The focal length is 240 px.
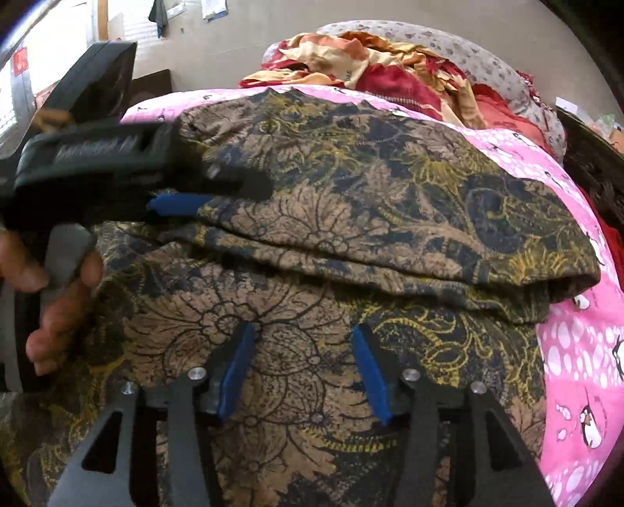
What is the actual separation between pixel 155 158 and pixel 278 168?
0.134m

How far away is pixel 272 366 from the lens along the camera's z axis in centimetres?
10.8

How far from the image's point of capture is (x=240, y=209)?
0.545 ft

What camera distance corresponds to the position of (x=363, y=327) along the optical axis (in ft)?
0.370

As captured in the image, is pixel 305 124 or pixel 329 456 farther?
pixel 305 124

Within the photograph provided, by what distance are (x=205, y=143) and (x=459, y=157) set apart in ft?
0.949

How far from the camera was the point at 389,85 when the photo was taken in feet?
1.663

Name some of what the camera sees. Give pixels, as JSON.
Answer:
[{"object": "pink penguin-print bed sheet", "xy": [577, 350]}]

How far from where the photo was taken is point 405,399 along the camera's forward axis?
6.9 cm

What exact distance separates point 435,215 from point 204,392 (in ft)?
0.572

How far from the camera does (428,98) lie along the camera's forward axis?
48.4 centimetres

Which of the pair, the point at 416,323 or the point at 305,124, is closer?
the point at 416,323

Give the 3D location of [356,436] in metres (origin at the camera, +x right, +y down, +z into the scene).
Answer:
(0.024, 0.075, 0.085)

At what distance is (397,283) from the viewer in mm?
129

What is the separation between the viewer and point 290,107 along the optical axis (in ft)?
0.790

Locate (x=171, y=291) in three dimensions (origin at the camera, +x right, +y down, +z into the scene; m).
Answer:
(-0.081, 0.015, 0.131)

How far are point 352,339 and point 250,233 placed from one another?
0.091m

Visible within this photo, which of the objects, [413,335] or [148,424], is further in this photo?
[413,335]
